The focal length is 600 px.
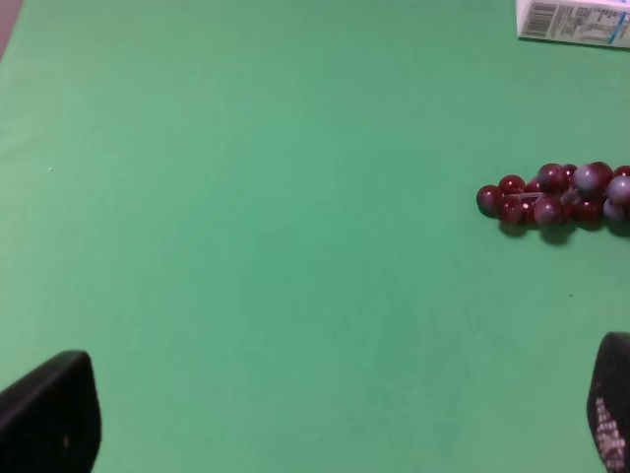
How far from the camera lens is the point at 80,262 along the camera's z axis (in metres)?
0.40

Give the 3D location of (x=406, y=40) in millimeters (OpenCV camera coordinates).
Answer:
(73, -170, 511)

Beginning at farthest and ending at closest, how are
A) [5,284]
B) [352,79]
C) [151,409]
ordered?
[352,79]
[5,284]
[151,409]

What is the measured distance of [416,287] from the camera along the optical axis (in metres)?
0.39

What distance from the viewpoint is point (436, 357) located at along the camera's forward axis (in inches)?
14.31

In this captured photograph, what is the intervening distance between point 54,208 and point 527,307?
0.33m

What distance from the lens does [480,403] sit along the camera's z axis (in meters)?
0.35

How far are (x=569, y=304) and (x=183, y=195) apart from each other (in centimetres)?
26.9

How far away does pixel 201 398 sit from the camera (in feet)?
1.15

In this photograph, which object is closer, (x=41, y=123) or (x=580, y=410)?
(x=580, y=410)

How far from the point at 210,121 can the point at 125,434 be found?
236 millimetres

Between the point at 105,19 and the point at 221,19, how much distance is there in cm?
10.0

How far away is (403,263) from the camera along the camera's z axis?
39.6 centimetres

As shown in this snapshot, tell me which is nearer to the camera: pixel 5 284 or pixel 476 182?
pixel 5 284

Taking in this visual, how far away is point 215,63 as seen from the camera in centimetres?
49.5

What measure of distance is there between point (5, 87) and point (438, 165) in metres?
0.34

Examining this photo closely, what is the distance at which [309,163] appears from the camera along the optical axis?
0.44 meters

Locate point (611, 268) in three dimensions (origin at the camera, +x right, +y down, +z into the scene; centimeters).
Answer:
(19.2, 1.8, 39.6)

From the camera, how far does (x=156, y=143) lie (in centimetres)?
45.0

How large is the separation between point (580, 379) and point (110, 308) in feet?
0.95

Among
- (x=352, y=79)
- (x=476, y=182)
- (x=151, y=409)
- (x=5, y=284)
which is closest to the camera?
(x=151, y=409)

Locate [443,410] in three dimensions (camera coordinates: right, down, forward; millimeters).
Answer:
(71, 98, 347)

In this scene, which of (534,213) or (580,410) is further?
(534,213)
